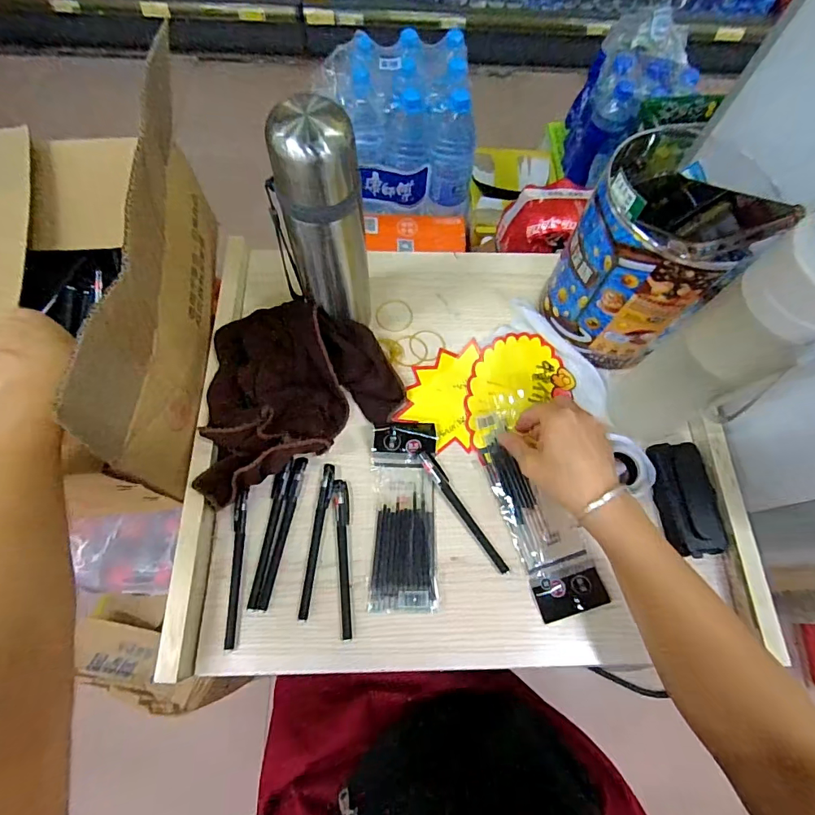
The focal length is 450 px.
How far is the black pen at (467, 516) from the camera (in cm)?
44.4
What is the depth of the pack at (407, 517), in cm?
44.0
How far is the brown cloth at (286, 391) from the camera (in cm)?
45.3
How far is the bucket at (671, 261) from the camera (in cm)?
43.3
